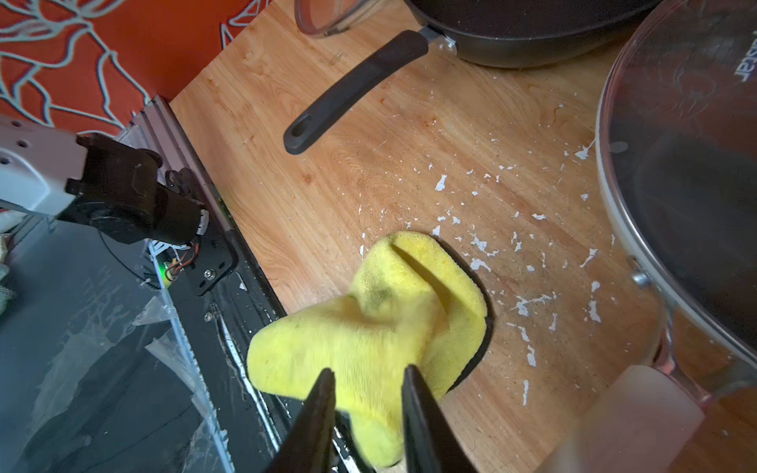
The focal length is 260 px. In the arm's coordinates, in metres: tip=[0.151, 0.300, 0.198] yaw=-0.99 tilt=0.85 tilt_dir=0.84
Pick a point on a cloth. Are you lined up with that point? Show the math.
Cloth: pixel (408, 316)
Where the gripper would land if it went straight down: (414, 356)
Offset right in the picture ≈ -0.007 m
Offset up in the picture ≈ 0.028 m
Picture right, in the arm's axes = (cos(yaw), sin(yaw)) = (cos(-0.99), sin(-0.99)) = (0.549, -0.836)
Picture up, in the arm's axes = (-sin(yaw), cos(yaw)) = (0.836, 0.549)
Move = offset right × picture right + offset up × picture up = -0.007 × (0.549, -0.836) + 0.028 × (0.836, 0.549) = (0.020, 0.021) m
Goal = tip + move = (0.151, 0.300) + (0.020, 0.021) = (0.171, 0.321) m
Length of the move = √(0.020² + 0.021²) = 0.029 m
Lined up (within 0.02 m)? 0.029 ≥ 0.02, so no
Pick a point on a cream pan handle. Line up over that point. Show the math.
Cream pan handle: pixel (634, 431)
Where the gripper would land if it went straight down: (414, 356)
Offset right in the picture ≈ 0.112 m
Offset up in the picture ≈ -0.027 m
Picture right, in the arm's axes = (cos(yaw), sin(yaw)) = (cos(-0.99), sin(-0.99)) = (0.549, -0.836)
Picture up, in the arm's axes = (-sin(yaw), cos(yaw)) = (0.836, 0.549)
Move = offset right × picture right + offset up × picture up = 0.112 × (0.549, -0.836) + (-0.027) × (0.836, 0.549) = (0.039, -0.108) m
Goal = tip + move = (0.151, 0.300) + (0.039, -0.108) = (0.190, 0.192) m
Length of the move = √(0.039² + (-0.108)²) = 0.115 m
Lined up before moving (within 0.02 m)? 0.115 ≥ 0.02, so no
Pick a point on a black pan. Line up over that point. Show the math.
Black pan: pixel (485, 43)
Where the gripper would land if it went straight down: (414, 356)
Offset right in the picture ≈ 0.081 m
Offset up in the picture ≈ 0.254 m
Picture right, in the arm's axes = (cos(yaw), sin(yaw)) = (cos(-0.99), sin(-0.99)) = (0.549, -0.836)
Picture up, in the arm's axes = (-sin(yaw), cos(yaw)) = (0.836, 0.549)
Move = offset right × picture right + offset up × picture up = 0.081 × (0.549, -0.836) + 0.254 × (0.836, 0.549) = (0.257, 0.072) m
Goal = tip + move = (0.151, 0.300) + (0.257, 0.072) = (0.408, 0.372) m
Length of the move = √(0.257² + 0.072²) = 0.267 m
Lined up before moving (within 0.02 m)? 0.267 ≥ 0.02, so no
